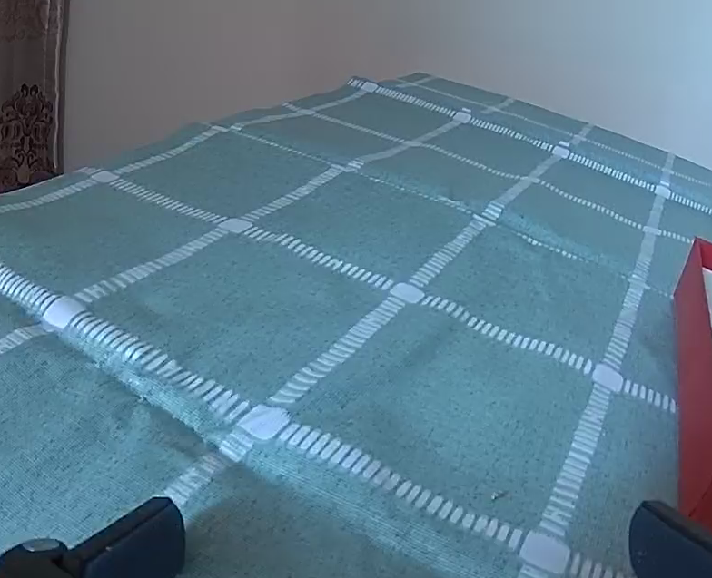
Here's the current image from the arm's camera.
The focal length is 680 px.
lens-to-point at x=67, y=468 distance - 0.167 metres
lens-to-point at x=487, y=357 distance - 0.252 metres
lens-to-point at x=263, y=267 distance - 0.282 metres
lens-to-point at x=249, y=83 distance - 0.914 metres
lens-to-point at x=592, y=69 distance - 0.813 metres
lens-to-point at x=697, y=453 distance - 0.192 metres
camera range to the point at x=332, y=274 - 0.288 metres
